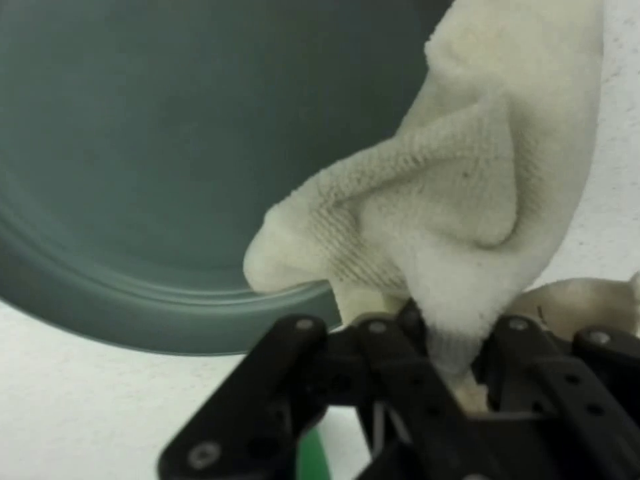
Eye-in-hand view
Of the surface at 337,95 and the surface at 168,289, the one farther from the camera is the surface at 168,289.
From the viewpoint of this photo, the surface at 427,416 is 8.6 centimeters away.
From the look of it, the surface at 535,121 is 13.2 centimeters from the camera.
From the look of it, the surface at 619,39 is 22.8 centimeters from the camera.
The distance from the camera to the surface at 329,155 comes out to 25.0 centimeters.
From where the picture was taken, the surface at 46,179 is about 24.7 centimeters away.
